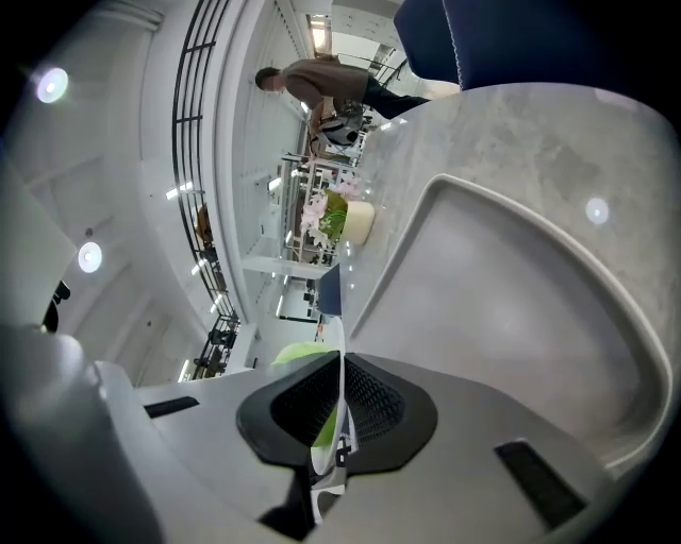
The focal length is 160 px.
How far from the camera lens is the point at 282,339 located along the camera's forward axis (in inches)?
182.60

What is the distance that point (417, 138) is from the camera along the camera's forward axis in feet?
0.772

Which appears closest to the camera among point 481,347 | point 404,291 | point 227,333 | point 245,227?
point 481,347

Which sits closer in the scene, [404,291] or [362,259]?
[404,291]

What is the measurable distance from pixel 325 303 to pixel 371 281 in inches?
18.70

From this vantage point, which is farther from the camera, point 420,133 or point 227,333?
point 227,333

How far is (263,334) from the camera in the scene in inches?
180.85

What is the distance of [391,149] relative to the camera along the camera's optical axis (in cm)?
35.9

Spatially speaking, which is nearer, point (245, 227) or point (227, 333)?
point (245, 227)

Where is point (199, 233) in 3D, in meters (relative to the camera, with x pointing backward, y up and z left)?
(-2.749, 0.896, 3.071)

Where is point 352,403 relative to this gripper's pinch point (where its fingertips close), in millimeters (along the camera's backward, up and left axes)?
(23, -27, -14)

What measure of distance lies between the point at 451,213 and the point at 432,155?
13.3cm

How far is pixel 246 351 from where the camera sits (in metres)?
3.635

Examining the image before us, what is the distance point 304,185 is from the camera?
8.447 ft

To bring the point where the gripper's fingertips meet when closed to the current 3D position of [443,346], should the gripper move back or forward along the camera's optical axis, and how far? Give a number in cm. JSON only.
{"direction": "forward", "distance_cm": 2.5}

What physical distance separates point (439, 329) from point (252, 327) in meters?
5.089

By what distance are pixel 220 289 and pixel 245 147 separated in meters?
3.489

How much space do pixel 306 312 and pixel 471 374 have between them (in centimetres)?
523.9

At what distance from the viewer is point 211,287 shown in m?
3.678

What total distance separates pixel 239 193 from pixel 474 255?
3.455 meters

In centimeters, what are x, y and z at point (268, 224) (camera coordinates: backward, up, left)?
(-258.4, 86.8, 126.0)

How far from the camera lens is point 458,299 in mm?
127

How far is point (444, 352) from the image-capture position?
129 mm

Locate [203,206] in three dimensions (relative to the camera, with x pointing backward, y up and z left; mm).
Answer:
(-2498, 1371, 2768)

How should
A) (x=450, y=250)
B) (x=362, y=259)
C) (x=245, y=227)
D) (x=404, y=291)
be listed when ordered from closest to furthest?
1. (x=450, y=250)
2. (x=404, y=291)
3. (x=362, y=259)
4. (x=245, y=227)

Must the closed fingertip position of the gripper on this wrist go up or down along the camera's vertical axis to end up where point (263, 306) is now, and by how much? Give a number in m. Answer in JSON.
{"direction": "down", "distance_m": 0.944}

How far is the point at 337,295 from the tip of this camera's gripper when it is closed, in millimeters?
678
